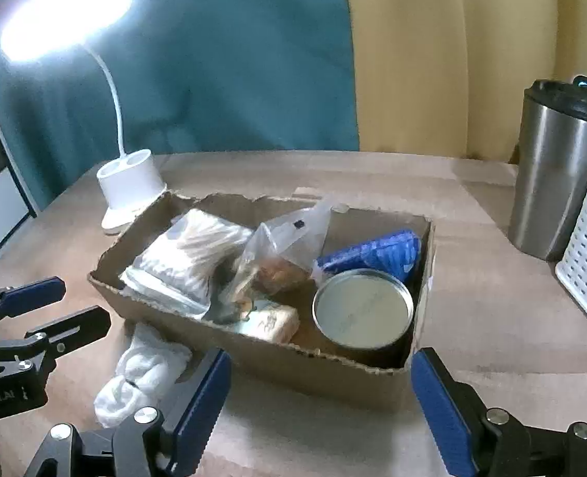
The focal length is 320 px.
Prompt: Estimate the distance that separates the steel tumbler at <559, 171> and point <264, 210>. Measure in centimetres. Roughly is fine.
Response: 25

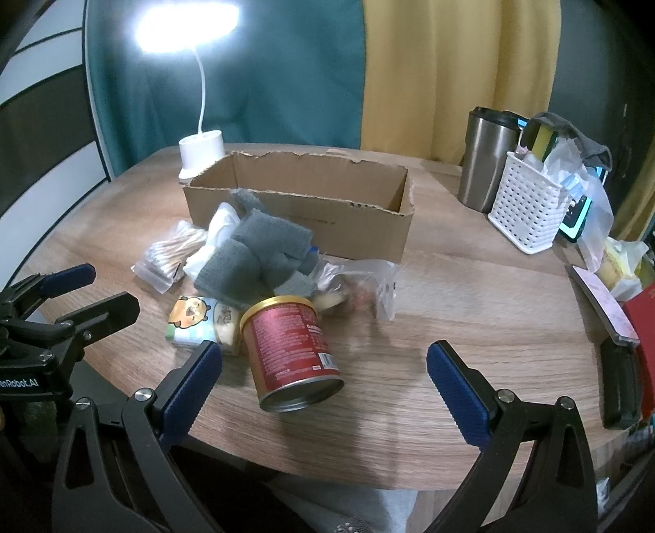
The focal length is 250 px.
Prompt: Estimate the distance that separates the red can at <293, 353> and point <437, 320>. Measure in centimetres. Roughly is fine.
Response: 14

